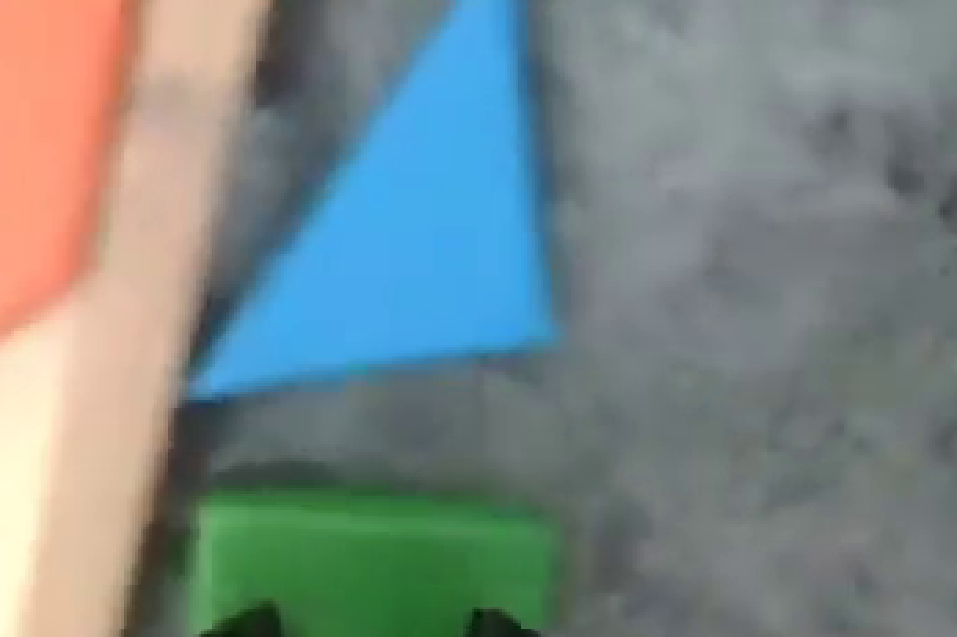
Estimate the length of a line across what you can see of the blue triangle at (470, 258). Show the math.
Real span ≈ 2.3 cm
Edges: (337, 165), (552, 316)
Span in pixels = √((552 − 337)² + (316 − 165)²) = 263 px
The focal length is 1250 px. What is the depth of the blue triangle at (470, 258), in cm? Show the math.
Distance from the camera = focal length × real span ÷ span in pixels = 1250 × 2.3 ÷ 263 = 10.9 cm
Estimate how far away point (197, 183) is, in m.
0.106
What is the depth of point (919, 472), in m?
0.126
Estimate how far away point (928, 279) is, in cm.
12.0
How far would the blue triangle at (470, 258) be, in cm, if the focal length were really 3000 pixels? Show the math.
Distance from the camera = focal length × real span ÷ span in pixels = 3000 × 2.3 ÷ 263 = 26.2 cm
